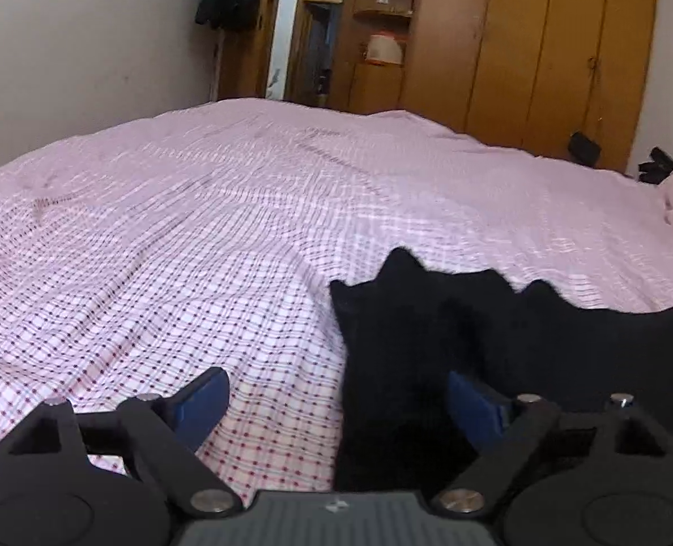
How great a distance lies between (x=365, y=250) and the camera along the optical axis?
1.286ft

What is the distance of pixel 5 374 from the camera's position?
16.7 cm

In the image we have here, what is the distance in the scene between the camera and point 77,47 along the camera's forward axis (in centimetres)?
195.2

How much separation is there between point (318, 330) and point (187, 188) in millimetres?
293

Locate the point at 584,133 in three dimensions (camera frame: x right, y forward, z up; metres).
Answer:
(2.013, 2.892, 1.146)

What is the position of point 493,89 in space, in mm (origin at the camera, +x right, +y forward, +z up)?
(1189, 2867, 1409)

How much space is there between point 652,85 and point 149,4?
404.8 cm

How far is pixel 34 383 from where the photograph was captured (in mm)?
171

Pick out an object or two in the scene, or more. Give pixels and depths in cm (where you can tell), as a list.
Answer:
- pink checked bedspread [141,238]: 34.4 cm
- black garment [537,339]
- open doorway [306,17]: 381.1 cm

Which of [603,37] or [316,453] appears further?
[603,37]

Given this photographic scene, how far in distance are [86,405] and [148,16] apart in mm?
3339

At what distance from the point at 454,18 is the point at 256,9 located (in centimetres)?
158.9

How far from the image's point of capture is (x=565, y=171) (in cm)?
113.4

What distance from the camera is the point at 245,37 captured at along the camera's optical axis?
3.308 metres

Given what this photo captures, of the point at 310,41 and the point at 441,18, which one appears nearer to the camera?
the point at 441,18

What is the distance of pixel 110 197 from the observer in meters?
0.418

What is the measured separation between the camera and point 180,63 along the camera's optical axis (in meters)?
3.197

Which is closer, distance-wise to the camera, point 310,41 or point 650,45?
point 650,45
